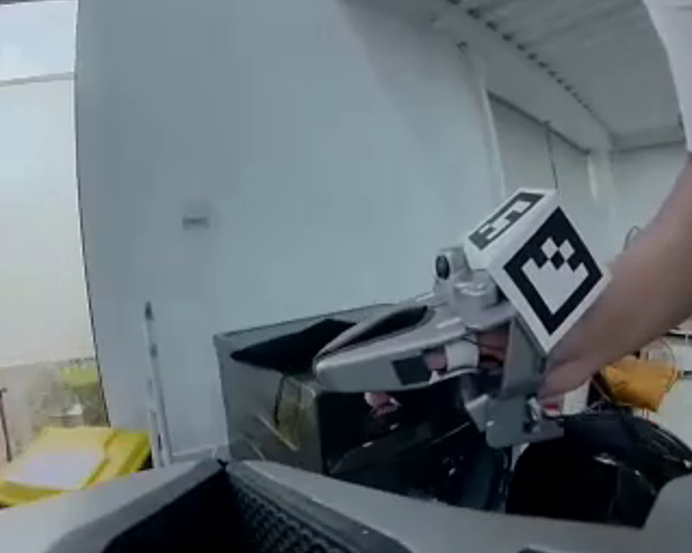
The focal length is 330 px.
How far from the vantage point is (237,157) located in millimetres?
1077

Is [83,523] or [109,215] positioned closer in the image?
[83,523]

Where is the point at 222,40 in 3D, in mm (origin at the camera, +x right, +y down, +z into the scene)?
(-403, -928, 1063)

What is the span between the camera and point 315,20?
1340 millimetres

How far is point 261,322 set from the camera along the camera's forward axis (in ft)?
3.602

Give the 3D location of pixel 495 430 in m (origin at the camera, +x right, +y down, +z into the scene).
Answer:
(0.111, 0.104, 0.225)

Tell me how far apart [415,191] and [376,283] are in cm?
51.2

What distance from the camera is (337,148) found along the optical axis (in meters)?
1.345

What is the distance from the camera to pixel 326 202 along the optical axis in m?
1.294

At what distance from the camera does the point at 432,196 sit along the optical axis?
1706 mm

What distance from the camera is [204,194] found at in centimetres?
99.8

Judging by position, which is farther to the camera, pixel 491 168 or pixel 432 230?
pixel 491 168

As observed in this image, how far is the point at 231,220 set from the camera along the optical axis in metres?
1.050

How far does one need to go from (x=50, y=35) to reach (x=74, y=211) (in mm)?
839

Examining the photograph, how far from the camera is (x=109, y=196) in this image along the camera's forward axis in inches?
31.90

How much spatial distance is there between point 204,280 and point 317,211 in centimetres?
51.7

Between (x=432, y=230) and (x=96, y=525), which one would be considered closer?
(x=96, y=525)

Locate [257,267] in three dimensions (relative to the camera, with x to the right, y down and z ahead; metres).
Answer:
(-0.300, -0.032, 1.099)

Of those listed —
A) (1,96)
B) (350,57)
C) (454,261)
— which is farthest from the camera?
(350,57)

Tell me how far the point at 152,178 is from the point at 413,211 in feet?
3.781

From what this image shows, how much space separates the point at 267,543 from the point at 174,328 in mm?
991

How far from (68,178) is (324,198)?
993mm

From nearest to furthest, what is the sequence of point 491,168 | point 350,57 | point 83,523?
point 83,523, point 350,57, point 491,168
